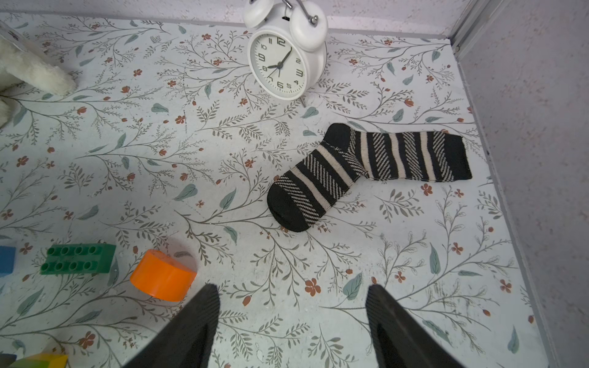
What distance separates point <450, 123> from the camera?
Looks like 34.4cm.

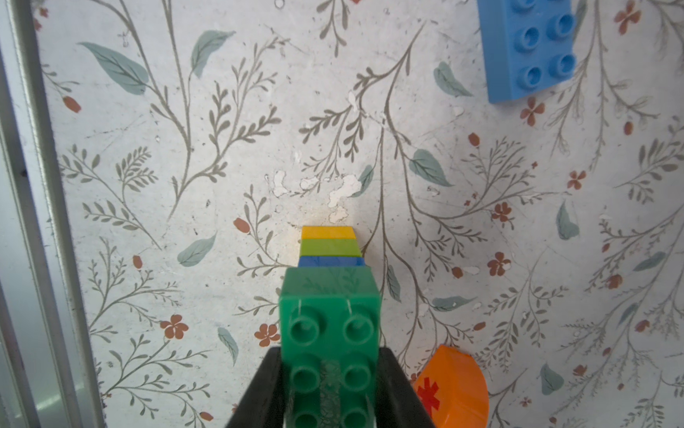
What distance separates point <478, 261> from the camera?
Looks like 18.5cm.

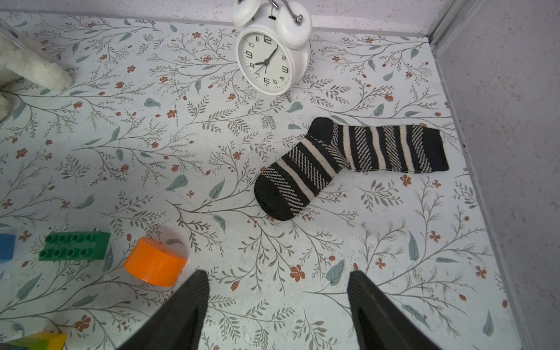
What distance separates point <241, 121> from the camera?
Looks like 34.0cm.

